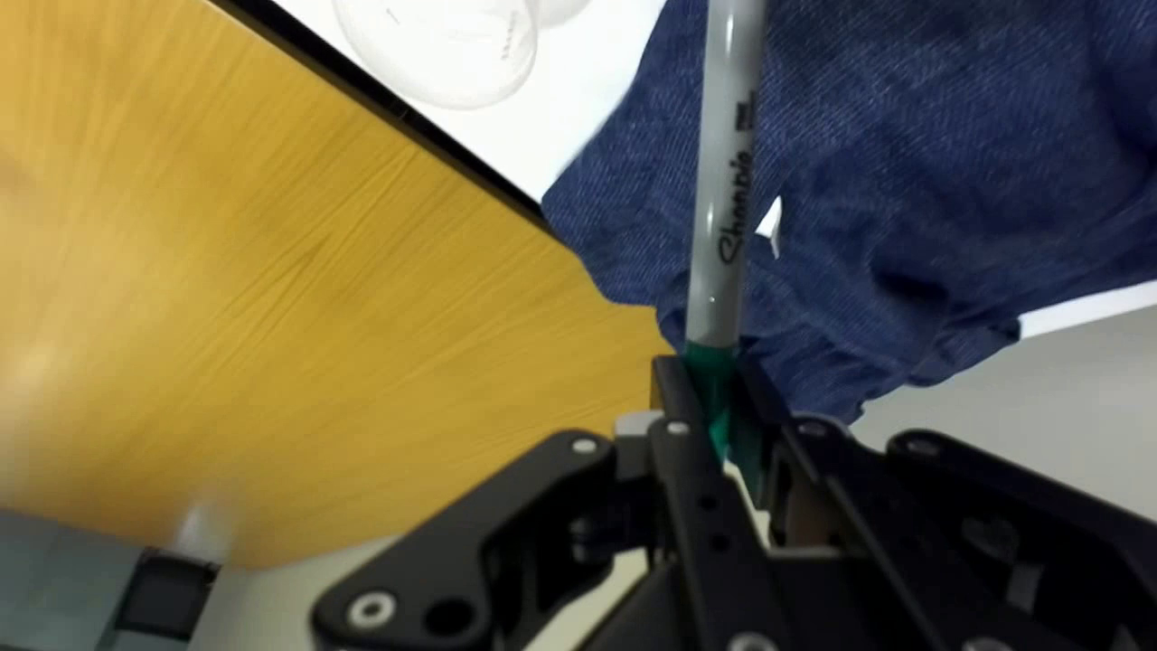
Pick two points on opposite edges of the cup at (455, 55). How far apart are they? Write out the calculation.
Physical size ≈ 8.2 cm
Edges: (358, 55), (535, 55)
Size in the image = 535 - 358 = 177 px
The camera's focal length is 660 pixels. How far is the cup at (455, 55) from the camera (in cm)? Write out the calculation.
Depth = focal length * physical size / size in the image = 660 * 8.2 / 177 = 30.6 cm
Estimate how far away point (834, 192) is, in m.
0.352
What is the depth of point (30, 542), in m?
3.310
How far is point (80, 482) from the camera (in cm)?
154.8
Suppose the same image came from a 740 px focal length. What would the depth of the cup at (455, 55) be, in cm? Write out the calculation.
Depth = focal length * physical size / size in the image = 740 * 8.2 / 177 = 34.3 cm
